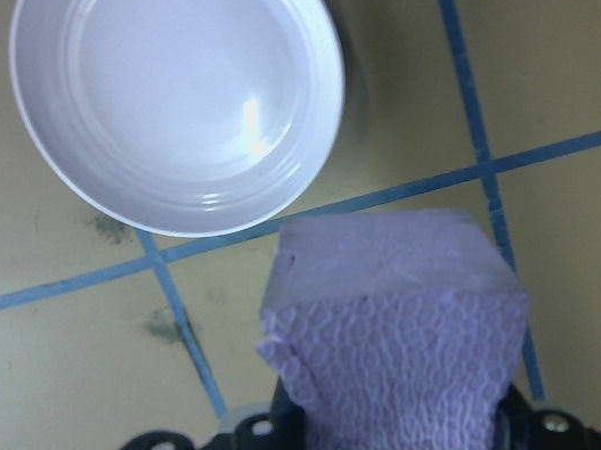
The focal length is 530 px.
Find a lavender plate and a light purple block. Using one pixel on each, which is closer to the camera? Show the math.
Lavender plate: at (171, 72), depth ≈ 33.5 cm
Light purple block: at (398, 346), depth ≈ 13.1 cm
Depths: 13.1 < 33.5
Closer to the camera: light purple block
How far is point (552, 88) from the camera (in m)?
0.336
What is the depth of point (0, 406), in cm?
41.7
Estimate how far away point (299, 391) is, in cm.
12.3
